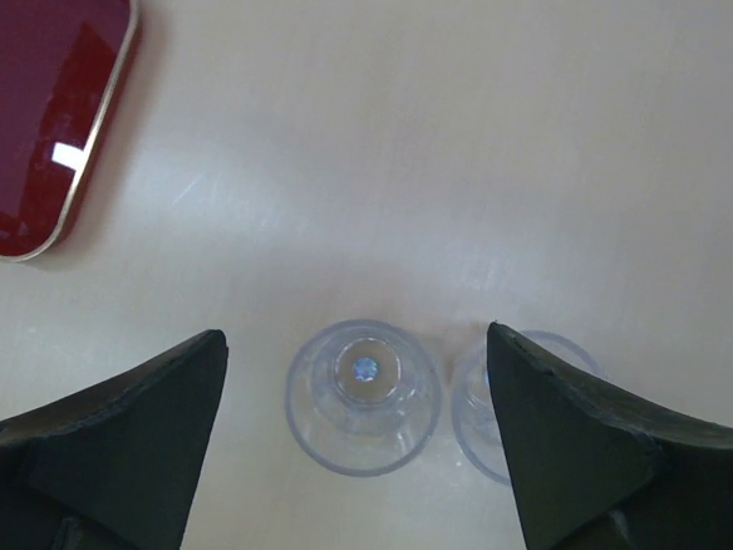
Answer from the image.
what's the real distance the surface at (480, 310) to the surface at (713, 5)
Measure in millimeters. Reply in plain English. The real-world distance between the surface at (480, 310) and the surface at (713, 5) is approximately 211 mm.
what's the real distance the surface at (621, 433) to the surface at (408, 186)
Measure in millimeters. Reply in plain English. The real-world distance between the surface at (621, 433) and the surface at (408, 186) is approximately 215 mm.
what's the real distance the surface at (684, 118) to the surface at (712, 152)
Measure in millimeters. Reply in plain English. The real-world distance between the surface at (684, 118) and the surface at (712, 152) is approximately 24 mm.
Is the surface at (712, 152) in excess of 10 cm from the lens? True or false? True
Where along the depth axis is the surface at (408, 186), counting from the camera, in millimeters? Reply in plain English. In camera coordinates, the surface at (408, 186) has a depth of 272 mm.
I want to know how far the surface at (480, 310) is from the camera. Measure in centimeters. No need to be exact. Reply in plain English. The estimated depth of the surface at (480, 310) from the camera is 27 cm.
